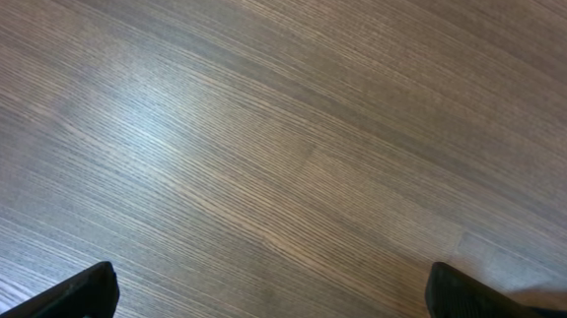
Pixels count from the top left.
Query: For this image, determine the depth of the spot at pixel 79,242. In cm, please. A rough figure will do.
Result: 26 cm
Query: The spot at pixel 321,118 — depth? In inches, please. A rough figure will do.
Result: 12 in
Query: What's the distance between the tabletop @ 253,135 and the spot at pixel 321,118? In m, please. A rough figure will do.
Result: 0.06 m
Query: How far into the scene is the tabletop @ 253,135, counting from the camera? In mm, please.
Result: 288 mm
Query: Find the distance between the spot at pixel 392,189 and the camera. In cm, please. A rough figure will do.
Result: 30 cm
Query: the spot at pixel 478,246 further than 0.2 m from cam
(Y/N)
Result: Y
